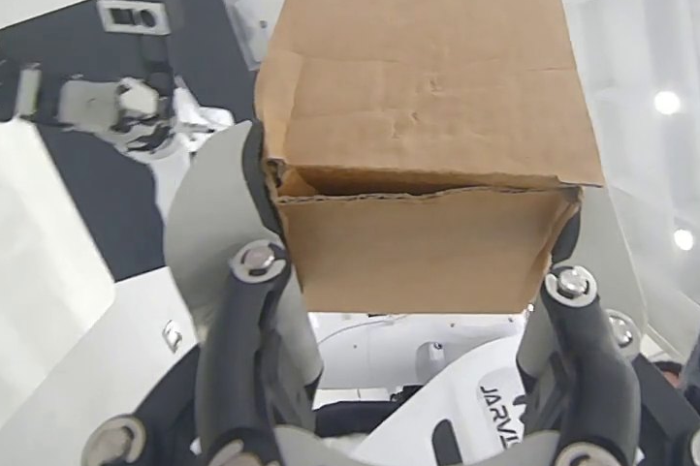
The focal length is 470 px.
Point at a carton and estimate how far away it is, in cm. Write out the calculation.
Position in the image: (432, 152)
Edges: (265, 137), (593, 137)
Apparent span = 593 - 265 = 328 px
True span ≈ 7.2 cm
Distance = focal length · true span / apparent span = 470 · 7.2 / 328 = 10.3 cm
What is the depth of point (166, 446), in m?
0.07
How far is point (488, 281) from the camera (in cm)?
13.1
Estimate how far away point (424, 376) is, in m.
0.58
